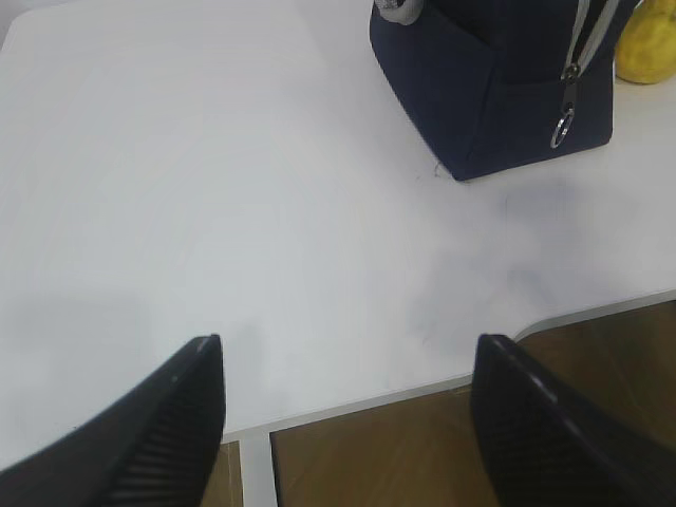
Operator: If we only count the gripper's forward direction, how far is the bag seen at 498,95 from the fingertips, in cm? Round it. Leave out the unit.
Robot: 26
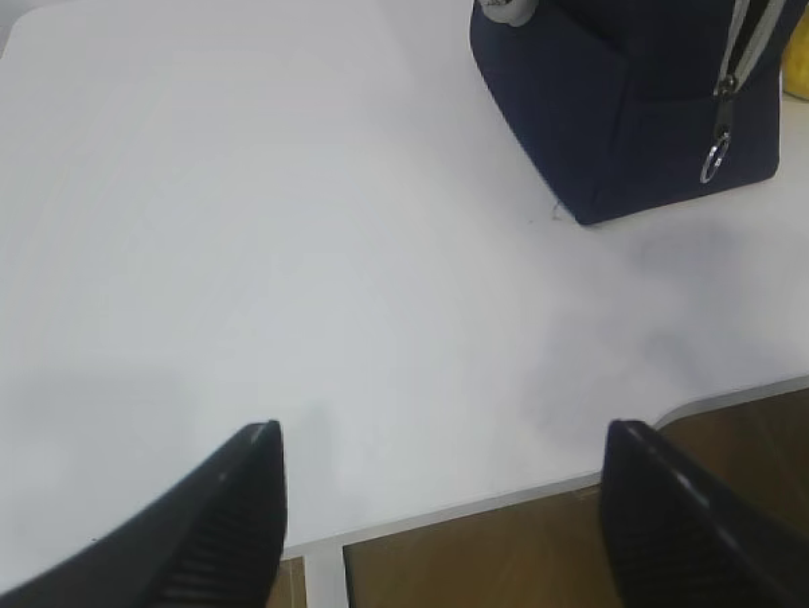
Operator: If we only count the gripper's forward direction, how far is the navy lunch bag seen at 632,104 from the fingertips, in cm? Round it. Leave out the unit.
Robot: 26
